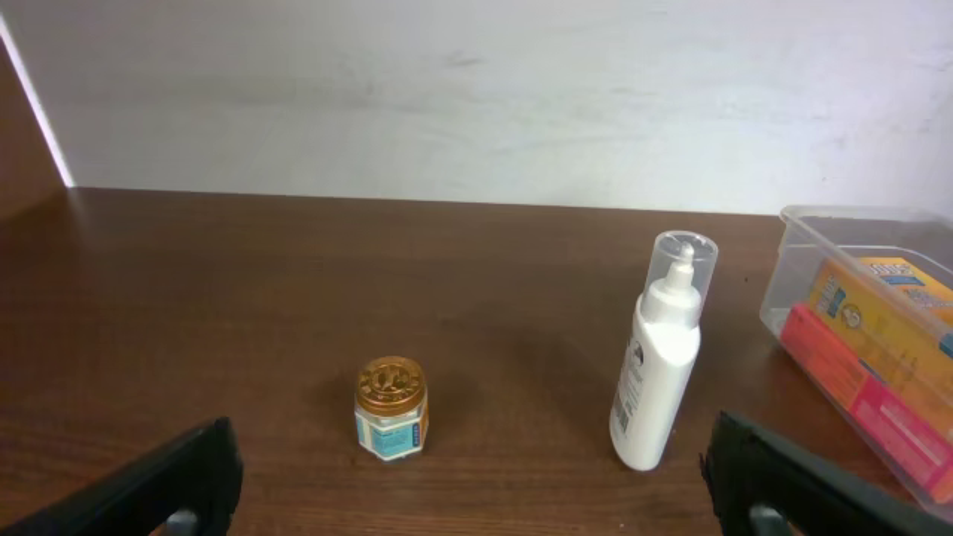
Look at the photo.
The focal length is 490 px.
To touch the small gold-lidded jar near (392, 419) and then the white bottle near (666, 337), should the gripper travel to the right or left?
right

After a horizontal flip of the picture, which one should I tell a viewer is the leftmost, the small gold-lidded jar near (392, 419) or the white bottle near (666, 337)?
the white bottle

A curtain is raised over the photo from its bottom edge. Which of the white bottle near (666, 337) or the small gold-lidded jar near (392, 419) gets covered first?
the small gold-lidded jar

